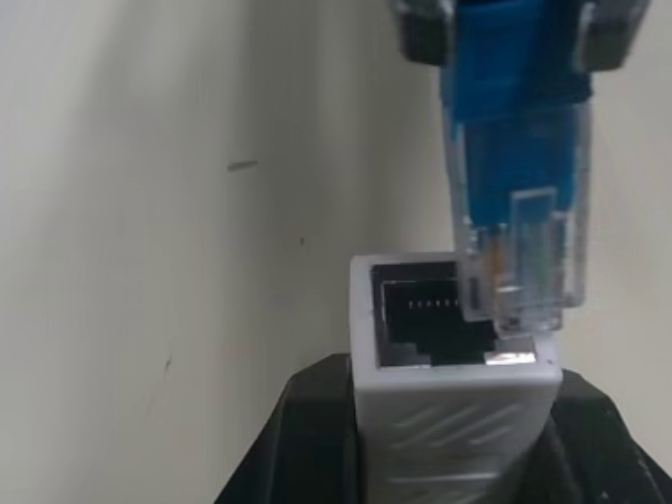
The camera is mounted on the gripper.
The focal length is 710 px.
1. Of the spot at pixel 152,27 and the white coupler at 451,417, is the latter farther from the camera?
No.
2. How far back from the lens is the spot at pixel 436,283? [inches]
3.0
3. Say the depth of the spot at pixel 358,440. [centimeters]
7.4
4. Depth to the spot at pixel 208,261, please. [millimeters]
121
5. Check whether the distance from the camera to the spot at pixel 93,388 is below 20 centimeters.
Yes.
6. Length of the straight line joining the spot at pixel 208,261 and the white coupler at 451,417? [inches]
2.4
